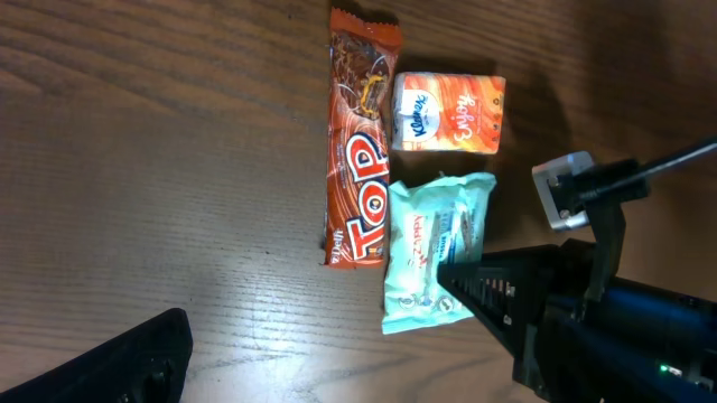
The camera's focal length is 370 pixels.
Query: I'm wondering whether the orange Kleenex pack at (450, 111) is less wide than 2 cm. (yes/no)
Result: No
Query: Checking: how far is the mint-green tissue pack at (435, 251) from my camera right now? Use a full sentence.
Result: The mint-green tissue pack at (435, 251) is at a depth of 26.1 cm.
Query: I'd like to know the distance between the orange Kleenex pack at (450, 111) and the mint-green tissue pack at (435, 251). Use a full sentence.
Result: The real-world distance between the orange Kleenex pack at (450, 111) and the mint-green tissue pack at (435, 251) is approximately 9.8 cm.
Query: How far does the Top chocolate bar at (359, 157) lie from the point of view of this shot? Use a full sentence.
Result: From the viewpoint of this photo, the Top chocolate bar at (359, 157) is 24.8 cm away.
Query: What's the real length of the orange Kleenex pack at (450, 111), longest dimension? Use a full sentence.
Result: The span of the orange Kleenex pack at (450, 111) along its longest direction is 7.5 cm.
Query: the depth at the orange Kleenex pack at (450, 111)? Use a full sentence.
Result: The z-distance from the camera to the orange Kleenex pack at (450, 111) is 24.4 cm.
